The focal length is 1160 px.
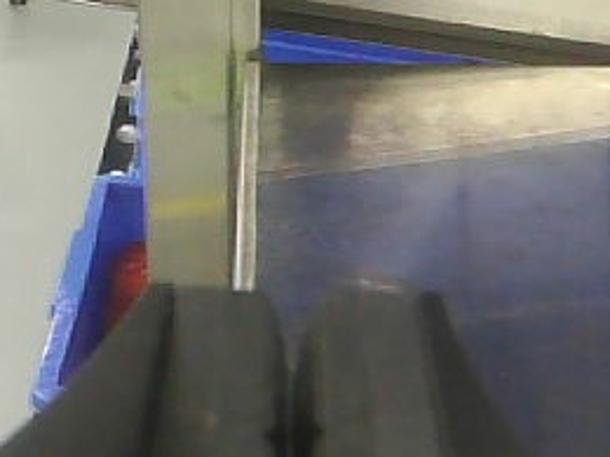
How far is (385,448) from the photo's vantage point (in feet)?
0.29

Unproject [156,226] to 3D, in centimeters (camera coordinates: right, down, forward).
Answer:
(-8.0, -0.1, 62.6)

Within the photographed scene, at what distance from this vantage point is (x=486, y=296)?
39.4 cm

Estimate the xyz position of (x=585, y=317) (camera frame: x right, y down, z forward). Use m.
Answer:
(0.089, 0.028, 0.383)

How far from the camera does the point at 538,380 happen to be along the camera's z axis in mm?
344

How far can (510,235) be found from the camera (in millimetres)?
440

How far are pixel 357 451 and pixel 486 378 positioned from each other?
29.2cm

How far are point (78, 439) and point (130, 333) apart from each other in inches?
0.74

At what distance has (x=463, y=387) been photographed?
100 mm

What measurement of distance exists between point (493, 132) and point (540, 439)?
0.22 m

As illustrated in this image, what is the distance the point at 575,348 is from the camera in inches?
14.29

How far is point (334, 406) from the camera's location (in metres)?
0.10

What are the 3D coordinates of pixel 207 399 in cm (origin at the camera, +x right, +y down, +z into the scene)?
(-0.8, 1.4, 9.7)

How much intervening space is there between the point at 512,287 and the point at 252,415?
1.030 feet

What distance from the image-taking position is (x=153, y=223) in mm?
624

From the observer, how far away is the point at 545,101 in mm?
575
